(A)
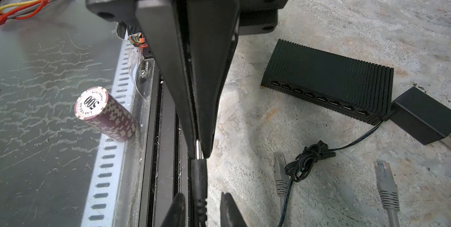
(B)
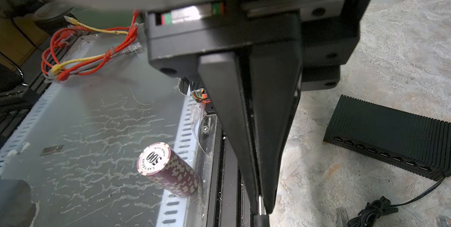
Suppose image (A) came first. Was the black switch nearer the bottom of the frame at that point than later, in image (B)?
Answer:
no
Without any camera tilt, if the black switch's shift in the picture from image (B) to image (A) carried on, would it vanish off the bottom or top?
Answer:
top
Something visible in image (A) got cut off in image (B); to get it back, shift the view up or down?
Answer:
down
